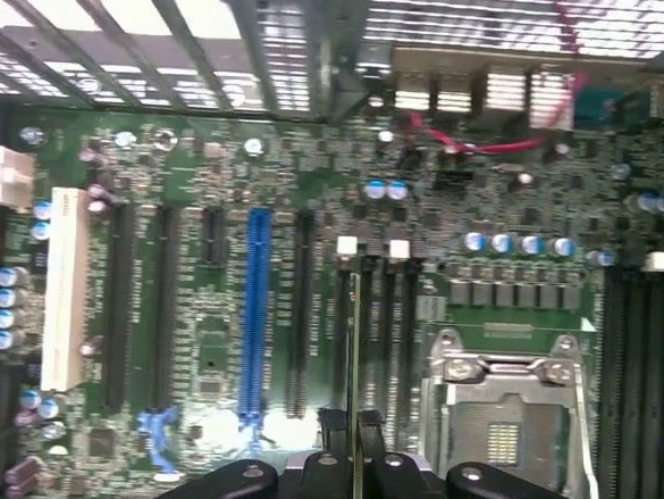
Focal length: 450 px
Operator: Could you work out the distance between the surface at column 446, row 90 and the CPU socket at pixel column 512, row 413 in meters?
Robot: 0.147 m
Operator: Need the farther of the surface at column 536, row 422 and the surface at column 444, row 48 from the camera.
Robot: The surface at column 536, row 422
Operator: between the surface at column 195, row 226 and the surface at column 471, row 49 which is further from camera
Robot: The surface at column 195, row 226
